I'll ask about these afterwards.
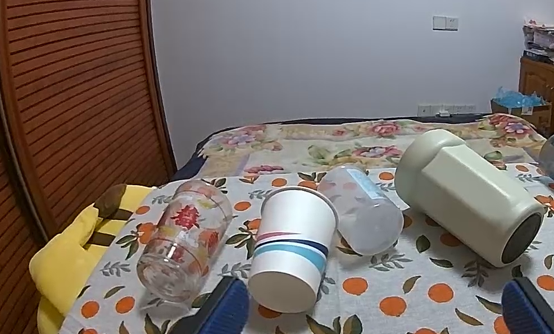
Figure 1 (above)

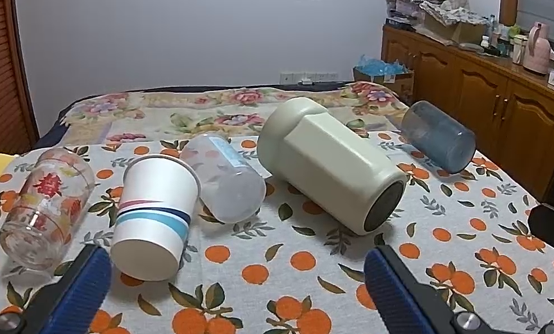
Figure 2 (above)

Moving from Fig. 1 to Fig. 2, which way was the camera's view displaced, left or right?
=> right
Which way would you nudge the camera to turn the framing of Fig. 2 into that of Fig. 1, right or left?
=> left
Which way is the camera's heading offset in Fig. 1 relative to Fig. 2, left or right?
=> left
